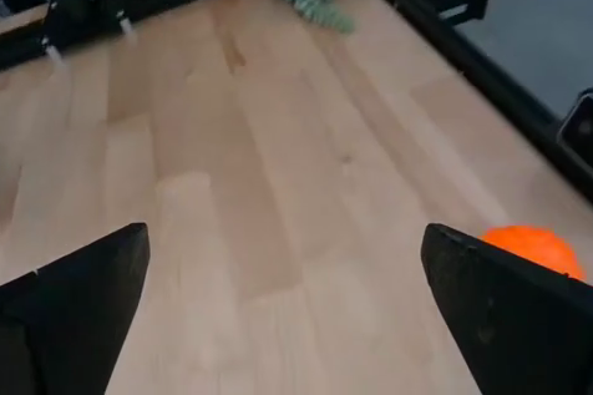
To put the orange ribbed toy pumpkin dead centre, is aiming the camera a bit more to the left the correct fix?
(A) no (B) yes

A

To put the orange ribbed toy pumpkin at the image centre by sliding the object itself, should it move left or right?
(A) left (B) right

A

